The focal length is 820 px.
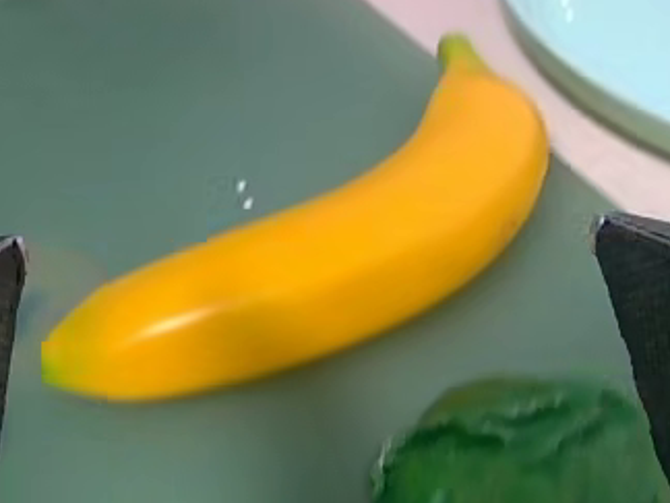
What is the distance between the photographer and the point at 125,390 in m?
0.175

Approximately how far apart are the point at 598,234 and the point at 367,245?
0.087m

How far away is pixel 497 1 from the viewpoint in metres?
0.311

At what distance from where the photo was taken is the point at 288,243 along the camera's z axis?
0.188 m

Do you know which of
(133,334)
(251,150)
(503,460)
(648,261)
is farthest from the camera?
(251,150)

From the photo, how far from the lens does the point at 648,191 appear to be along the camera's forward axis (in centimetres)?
25.1

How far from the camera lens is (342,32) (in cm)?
29.4

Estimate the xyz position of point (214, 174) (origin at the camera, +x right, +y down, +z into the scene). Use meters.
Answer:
(-0.037, -0.024, 0.248)

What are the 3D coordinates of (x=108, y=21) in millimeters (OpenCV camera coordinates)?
(-85, -86, 295)

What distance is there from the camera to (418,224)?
0.640 ft

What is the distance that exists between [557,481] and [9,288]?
0.275 ft

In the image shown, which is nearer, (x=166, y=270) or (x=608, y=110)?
(x=166, y=270)

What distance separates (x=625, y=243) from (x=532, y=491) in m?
0.045

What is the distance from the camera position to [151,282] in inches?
7.14

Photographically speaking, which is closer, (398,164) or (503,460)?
(503,460)

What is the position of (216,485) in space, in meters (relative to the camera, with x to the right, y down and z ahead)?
(-0.027, 0.053, 0.186)

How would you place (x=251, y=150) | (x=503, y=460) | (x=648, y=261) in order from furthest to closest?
(x=251, y=150) > (x=503, y=460) > (x=648, y=261)

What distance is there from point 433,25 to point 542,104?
56 mm

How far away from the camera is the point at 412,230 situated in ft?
0.636

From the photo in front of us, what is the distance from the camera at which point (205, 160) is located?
0.252 metres

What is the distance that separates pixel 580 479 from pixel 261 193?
140 millimetres

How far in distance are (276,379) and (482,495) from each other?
3.41 inches

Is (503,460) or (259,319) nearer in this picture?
(503,460)
